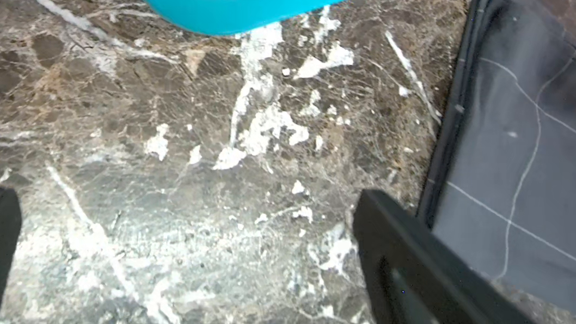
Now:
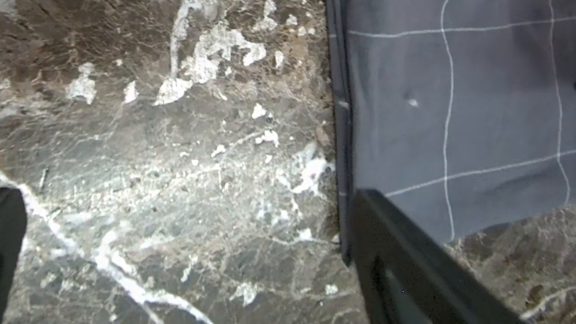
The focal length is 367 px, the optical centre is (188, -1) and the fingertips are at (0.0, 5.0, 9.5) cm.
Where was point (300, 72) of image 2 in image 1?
[335, 157]
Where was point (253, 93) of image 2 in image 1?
[294, 170]
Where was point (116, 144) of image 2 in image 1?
[178, 199]
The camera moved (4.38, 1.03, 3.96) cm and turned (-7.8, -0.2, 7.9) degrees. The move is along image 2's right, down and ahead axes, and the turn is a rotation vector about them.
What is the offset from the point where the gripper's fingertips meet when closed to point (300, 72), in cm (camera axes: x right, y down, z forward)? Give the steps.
In image 1: (335, 157)
Lens distortion: small
Without the rotation = (335, 157) rotated by (7.8, 0.2, -7.9) degrees = (346, 81)
Parallax in x = 346 - 300 = 46 px
Pixels from centre = 346 - 188 = 158 px
Depth = (focal length * move right - pixels from centre * move ahead) / parallax = (367 * 4.38 - 158 * 3.96) / 46 = (1607.46 - 625.68) / 46 = 981.78 / 46 = 21.3 cm
Right of the camera ~ 6.5 cm
Down from the camera ~ 4.0 cm
Offset = (right, down, depth) - fingertips = (6.5, 4.0, 21.3) - (0.0, 5.0, 9.5) = (6.5, -1.0, 11.8) cm
Between the fingers? no
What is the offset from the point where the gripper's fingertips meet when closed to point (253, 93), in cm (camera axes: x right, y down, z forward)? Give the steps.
In image 1: (294, 170)
Lens distortion: small
Without the rotation = (294, 170) rotated by (7.8, 0.2, -7.9) degrees = (308, 98)
Parallax in x = 308 - 253 = 55 px
Pixels from centre = 308 - 188 = 120 px
Depth = (focal length * move right - pixels from centre * move ahead) / parallax = (367 * 4.38 - 120 * 3.96) / 55 = (1607.46 - 475.2) / 55 = 1132.26 / 55 = 20.6 cm
Right of the camera ~ 3.7 cm
Down from the camera ~ 5.0 cm
Offset = (right, down, depth) - fingertips = (3.7, 5.0, 20.6) - (0.0, 5.0, 9.5) = (3.7, 0.0, 11.1) cm
Between the fingers? no
